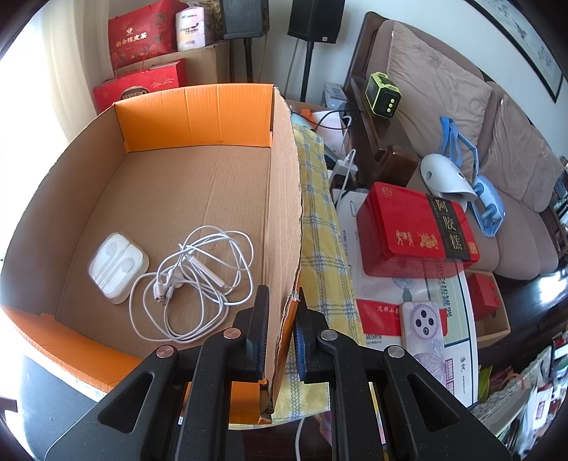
Q1. Between point (380,155) and point (212,217), what's closest to the camera?
Options: point (212,217) | point (380,155)
A1. point (212,217)

Q2. Between point (380,155) and point (263,287), what's the distance?
Options: 387 millimetres | 725 millimetres
A2. 387 millimetres

Q3. Along the viewing direction, how far away is point (291,390)?
Options: 134 millimetres | 200 millimetres
A3. 134 millimetres

